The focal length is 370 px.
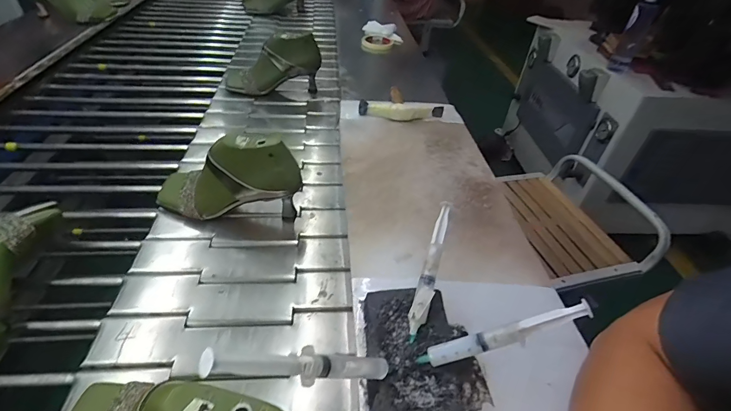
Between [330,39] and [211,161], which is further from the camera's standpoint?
[330,39]

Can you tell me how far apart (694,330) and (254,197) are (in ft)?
1.657

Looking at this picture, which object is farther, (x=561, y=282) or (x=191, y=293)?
(x=561, y=282)

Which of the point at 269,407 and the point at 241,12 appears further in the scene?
the point at 241,12

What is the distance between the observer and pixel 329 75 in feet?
3.346

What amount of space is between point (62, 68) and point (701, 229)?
7.579 feet

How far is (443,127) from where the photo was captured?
29.02 inches

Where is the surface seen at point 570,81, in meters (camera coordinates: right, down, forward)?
(0.815, -0.493, 1.483)

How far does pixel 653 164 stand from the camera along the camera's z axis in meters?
1.320

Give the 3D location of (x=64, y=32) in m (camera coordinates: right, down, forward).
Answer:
(-0.950, -0.545, 1.176)

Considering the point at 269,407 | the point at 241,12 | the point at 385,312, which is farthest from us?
the point at 241,12

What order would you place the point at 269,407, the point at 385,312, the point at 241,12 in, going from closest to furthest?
the point at 269,407, the point at 385,312, the point at 241,12

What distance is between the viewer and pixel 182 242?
544 millimetres

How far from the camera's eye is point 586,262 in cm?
86.6

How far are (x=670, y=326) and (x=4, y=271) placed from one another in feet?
2.238

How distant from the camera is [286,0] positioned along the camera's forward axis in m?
1.496

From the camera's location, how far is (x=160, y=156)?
725mm

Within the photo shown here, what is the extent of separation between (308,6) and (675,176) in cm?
162.3

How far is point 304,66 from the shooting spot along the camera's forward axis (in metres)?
0.912

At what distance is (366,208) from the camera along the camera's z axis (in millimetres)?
543

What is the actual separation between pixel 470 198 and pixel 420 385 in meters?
0.314

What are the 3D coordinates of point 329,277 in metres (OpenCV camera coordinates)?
(-0.049, 0.098, 0.511)

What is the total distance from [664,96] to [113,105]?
1.537 meters
